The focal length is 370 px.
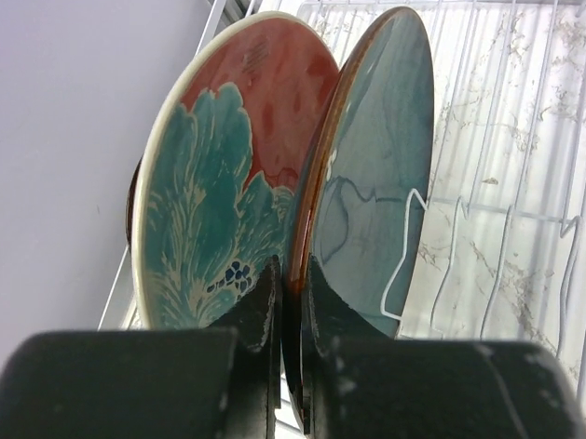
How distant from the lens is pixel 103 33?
0.33 metres

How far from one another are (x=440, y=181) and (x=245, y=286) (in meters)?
0.19

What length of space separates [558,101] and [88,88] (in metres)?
0.41

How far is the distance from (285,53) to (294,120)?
0.04 meters

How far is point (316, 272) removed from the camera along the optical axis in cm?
12.0

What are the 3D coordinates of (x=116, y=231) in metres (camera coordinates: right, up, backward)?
(-0.192, -0.013, -0.400)

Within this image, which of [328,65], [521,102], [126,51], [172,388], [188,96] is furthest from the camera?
[126,51]

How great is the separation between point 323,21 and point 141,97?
21.1 centimetres

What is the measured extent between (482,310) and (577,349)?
0.06 metres

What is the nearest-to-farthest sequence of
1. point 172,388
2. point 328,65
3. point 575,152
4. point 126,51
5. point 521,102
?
point 172,388
point 328,65
point 575,152
point 521,102
point 126,51

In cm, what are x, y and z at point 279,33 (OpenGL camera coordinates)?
(-0.7, 9.3, -18.1)

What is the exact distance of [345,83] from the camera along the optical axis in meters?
0.12

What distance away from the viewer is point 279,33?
180mm

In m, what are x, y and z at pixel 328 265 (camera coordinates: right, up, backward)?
(0.017, -0.022, -0.173)

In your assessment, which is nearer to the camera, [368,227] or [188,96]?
[188,96]

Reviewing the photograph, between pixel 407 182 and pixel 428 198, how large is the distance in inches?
3.10

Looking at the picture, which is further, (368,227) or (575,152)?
(575,152)

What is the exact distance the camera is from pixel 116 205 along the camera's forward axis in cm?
39.1

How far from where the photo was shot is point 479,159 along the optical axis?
0.979ft

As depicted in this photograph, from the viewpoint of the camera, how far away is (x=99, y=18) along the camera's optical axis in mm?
321

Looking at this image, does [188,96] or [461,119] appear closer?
[188,96]

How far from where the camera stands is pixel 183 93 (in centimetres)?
13.1

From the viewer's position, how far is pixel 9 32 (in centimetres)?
26.8
